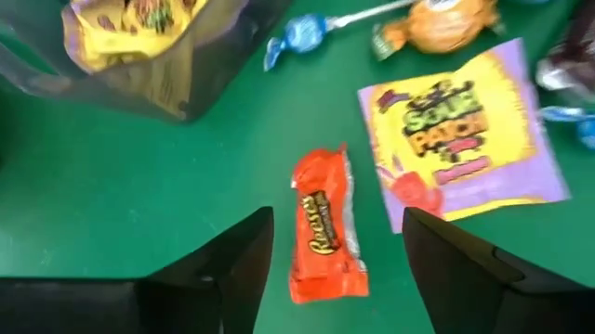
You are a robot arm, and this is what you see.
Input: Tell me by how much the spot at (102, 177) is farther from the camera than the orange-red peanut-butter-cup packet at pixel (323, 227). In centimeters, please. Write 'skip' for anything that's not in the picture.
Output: Looks like 4.3 cm.
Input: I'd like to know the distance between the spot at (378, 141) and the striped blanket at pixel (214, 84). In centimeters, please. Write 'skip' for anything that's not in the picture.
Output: skip
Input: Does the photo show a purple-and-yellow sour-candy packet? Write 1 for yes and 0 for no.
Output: 1
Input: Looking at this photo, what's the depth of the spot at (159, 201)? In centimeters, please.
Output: About 18.3 cm.
